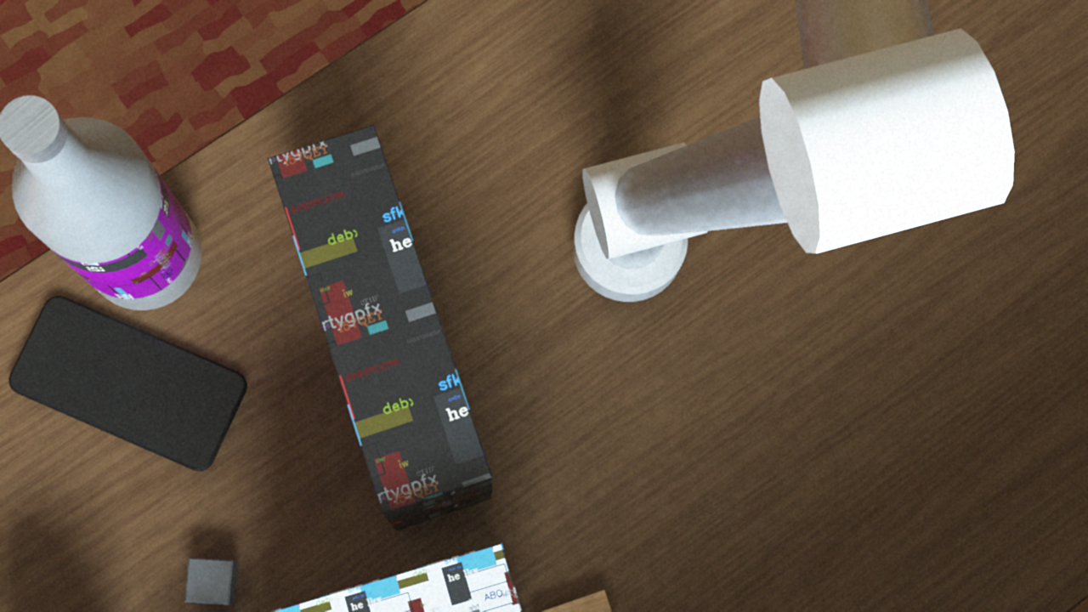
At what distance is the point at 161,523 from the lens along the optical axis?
1.15 metres

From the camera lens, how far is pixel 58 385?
3.782 ft

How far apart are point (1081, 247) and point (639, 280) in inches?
11.94

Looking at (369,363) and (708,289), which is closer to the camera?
(369,363)

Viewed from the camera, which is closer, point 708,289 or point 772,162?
point 772,162

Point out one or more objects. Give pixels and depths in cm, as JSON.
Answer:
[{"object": "bottle", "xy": [99, 205], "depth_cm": 96.5}, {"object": "box", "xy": [382, 328], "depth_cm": 101.2}]

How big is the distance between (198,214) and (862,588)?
49.8cm

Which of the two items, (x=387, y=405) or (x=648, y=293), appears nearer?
(x=387, y=405)

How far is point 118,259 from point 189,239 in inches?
4.26

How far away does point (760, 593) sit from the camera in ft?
3.78

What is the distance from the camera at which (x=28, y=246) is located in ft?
6.13

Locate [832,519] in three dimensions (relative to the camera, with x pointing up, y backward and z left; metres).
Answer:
(-0.139, -1.161, -0.187)

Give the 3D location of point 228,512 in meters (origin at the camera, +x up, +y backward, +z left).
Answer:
(-0.133, -1.150, 0.203)

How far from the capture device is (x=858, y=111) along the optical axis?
52.5 centimetres

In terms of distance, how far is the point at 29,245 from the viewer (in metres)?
1.87

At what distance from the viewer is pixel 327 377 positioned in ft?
3.83

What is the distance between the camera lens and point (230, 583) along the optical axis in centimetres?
111.5

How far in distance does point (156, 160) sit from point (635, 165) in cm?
97.0
